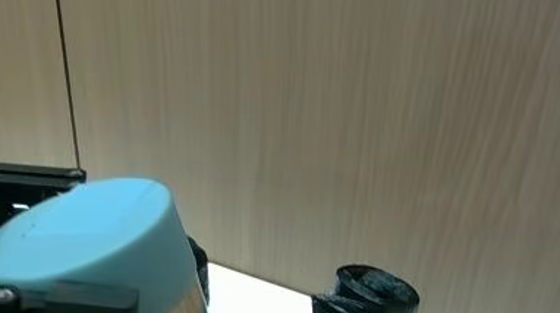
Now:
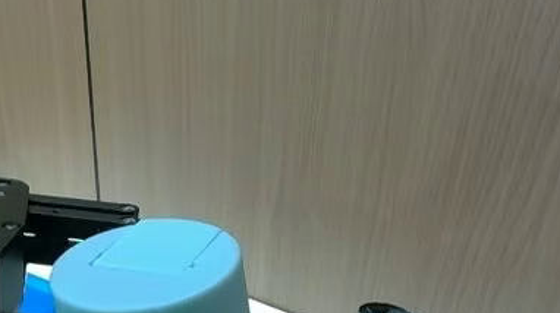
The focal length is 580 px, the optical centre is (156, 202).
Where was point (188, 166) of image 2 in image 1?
[167, 139]
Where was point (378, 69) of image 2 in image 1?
[353, 30]
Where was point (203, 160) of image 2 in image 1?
[182, 132]
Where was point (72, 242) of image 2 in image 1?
[17, 208]
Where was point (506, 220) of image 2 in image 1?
[487, 178]
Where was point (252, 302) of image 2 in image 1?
[235, 273]
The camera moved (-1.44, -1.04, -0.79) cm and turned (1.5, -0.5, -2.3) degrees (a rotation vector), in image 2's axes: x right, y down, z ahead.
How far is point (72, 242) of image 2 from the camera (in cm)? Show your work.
Same point in image 1: (17, 208)
Lens distortion: small
With the camera's turn undone = (17, 208) rotated by (-1.5, 0.5, 2.3) degrees = (22, 218)
Parallax in x = 22 - 72 = -50 px
Pixels from centre = 22 - 156 = -134 px
Depth = (focal length * move right - pixels from centre * move ahead) / parallax = (580 * (-1.44) - (-134) * (-0.79)) / (-50) = (-835.2 - 105.86) / (-50) = -941.06 / (-50) = 18.8 cm
